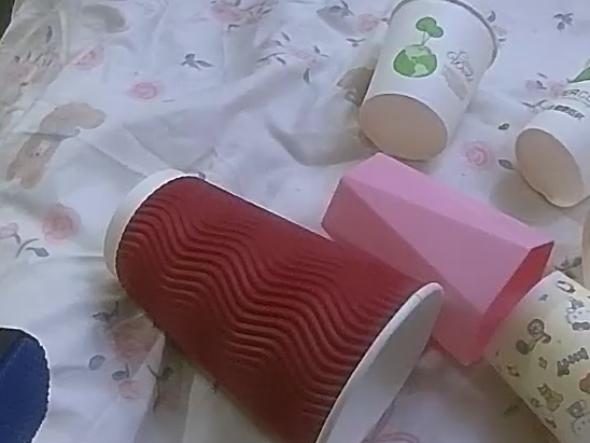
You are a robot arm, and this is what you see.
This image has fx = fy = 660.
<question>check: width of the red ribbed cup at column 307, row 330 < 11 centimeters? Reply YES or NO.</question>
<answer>YES</answer>
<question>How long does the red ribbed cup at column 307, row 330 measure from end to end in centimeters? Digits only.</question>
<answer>13.9</answer>
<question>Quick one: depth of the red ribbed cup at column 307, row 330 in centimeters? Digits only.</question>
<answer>22.2</answer>
